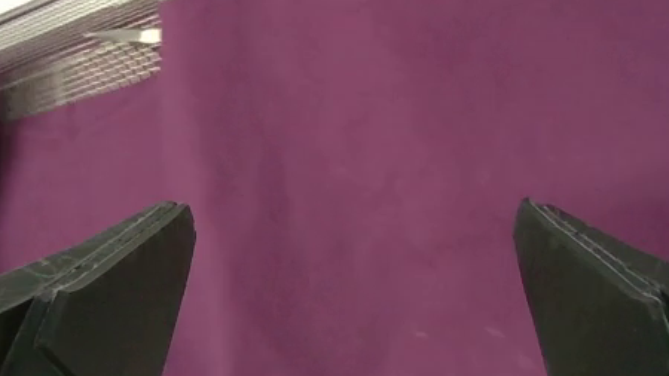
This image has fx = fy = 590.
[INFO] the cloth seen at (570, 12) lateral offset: right 11.2 centimeters
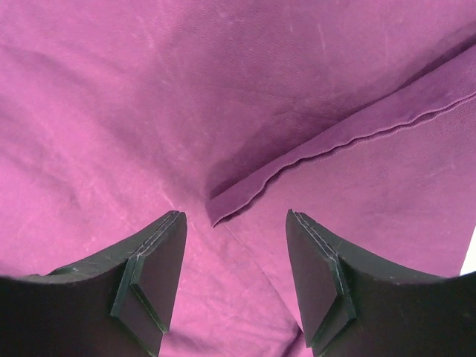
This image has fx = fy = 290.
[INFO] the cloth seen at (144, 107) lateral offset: left 5.0 centimeters
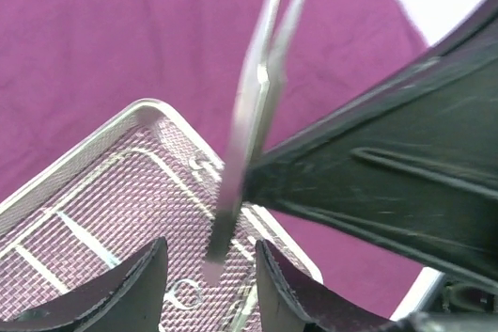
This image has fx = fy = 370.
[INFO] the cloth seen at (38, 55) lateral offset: left 18.0 centimeters
